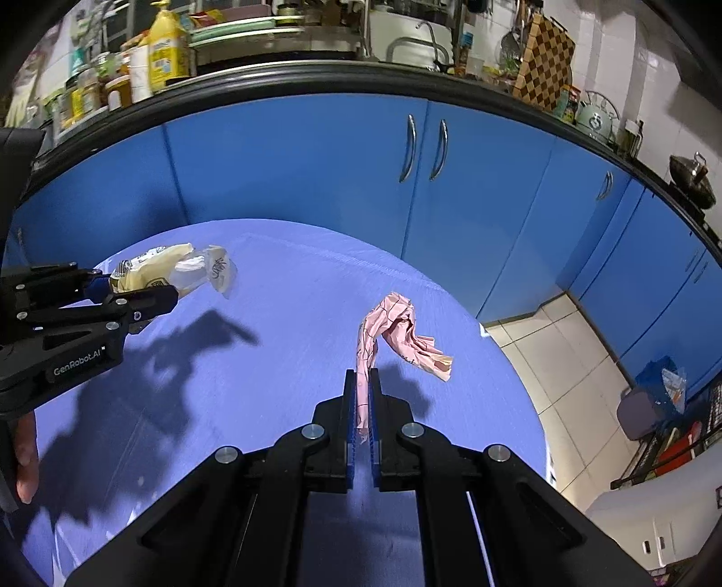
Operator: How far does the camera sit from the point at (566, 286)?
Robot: ~42.3 inches
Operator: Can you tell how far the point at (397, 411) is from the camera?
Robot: ~3.5 inches
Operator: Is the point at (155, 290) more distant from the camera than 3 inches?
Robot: yes
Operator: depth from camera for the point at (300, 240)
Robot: ~11.3 inches
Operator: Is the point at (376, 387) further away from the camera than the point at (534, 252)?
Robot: no
